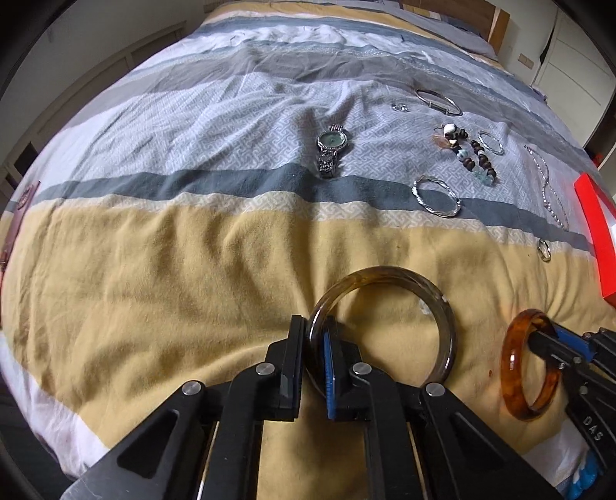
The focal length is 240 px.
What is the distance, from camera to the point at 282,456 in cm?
8.4

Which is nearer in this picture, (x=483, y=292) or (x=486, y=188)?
(x=483, y=292)

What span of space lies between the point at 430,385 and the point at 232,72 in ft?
1.24

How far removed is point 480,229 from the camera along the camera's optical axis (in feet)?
0.45

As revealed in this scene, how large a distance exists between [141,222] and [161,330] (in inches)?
3.04

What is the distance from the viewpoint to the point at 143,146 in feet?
0.54

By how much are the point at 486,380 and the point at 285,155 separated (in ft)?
0.62

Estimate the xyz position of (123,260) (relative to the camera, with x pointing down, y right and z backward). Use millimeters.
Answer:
(-1, -124, -119)

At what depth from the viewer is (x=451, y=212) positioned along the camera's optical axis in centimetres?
14.3

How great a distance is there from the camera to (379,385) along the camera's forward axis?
0.07m

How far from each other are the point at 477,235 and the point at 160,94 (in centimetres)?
40.8

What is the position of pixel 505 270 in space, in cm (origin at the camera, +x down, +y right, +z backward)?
(0.6, 13.2, -12.3)

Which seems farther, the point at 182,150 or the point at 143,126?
the point at 143,126

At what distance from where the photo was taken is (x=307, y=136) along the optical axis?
16.3 cm

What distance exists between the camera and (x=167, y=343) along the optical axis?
0.10 metres

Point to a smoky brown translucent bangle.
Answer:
(443, 308)

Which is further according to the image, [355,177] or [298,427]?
[355,177]

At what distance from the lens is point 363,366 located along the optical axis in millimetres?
80

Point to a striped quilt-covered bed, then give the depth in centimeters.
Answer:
(193, 289), 11.6 centimeters
